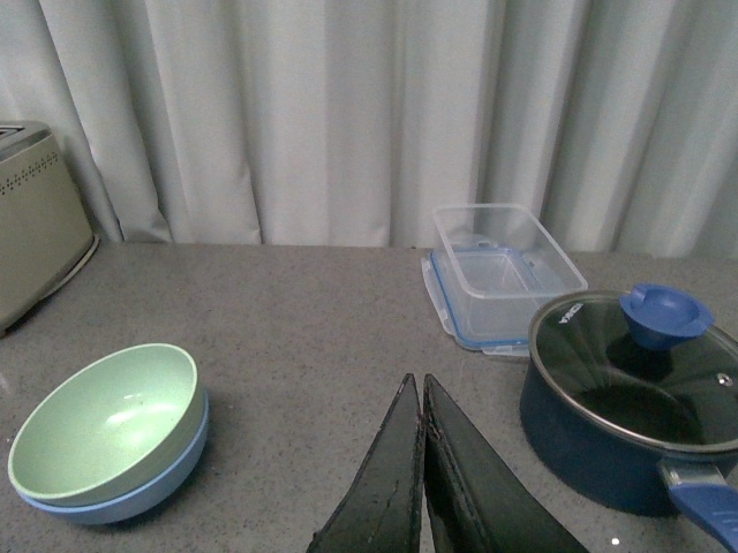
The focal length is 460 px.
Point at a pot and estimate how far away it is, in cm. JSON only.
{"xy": [616, 437], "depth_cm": 30.3}
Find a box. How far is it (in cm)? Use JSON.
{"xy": [496, 265], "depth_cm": 65.4}
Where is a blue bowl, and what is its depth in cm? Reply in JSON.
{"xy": [136, 501], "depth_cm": 31.1}
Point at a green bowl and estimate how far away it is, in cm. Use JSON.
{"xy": [108, 431], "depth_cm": 38.8}
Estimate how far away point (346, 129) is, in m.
0.590
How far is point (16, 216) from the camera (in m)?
0.525
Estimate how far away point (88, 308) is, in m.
0.577
